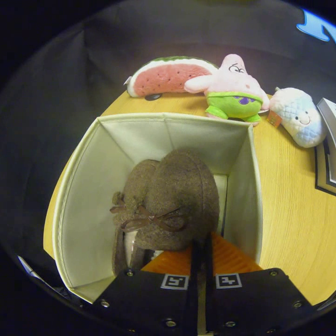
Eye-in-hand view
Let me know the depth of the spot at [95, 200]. That's 7.6in.
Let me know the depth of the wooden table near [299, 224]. That's 7.9in.
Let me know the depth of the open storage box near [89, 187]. That's 7.2in.
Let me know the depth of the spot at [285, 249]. That's 7.3in.
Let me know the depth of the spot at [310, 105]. That's 8.4in.
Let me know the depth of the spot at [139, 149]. That's 9.2in.
